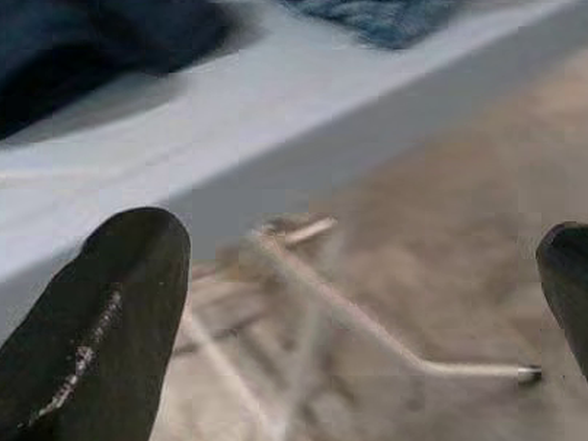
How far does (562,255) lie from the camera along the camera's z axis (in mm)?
91

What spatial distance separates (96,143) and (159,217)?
0.713 ft

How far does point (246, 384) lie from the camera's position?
1.08 m

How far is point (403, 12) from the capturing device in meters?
0.32

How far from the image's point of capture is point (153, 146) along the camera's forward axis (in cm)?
28.8

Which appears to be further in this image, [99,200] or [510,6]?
[510,6]

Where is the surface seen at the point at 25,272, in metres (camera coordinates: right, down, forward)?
(-0.101, 0.020, 0.235)

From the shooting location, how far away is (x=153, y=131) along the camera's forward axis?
29.9 cm

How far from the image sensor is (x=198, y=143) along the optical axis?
28.5 cm

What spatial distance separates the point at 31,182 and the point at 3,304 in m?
0.07

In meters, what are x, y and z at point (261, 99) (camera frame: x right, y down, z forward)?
(-0.016, -0.062, 0.308)

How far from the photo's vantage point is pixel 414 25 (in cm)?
32.2

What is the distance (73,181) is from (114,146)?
0.092 feet

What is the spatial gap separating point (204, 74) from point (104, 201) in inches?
4.42

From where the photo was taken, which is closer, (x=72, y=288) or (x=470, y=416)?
(x=72, y=288)

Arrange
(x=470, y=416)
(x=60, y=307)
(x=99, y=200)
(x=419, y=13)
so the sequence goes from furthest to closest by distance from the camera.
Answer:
(x=470, y=416) > (x=419, y=13) > (x=99, y=200) > (x=60, y=307)

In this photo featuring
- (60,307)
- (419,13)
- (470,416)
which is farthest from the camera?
(470,416)

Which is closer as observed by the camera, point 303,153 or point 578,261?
point 578,261

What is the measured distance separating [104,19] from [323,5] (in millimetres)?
123

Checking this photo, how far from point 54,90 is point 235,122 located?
0.319 ft

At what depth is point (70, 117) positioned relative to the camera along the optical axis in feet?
1.06

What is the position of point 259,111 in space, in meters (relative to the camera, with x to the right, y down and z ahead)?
(-0.016, -0.054, 0.300)

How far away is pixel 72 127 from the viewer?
314mm
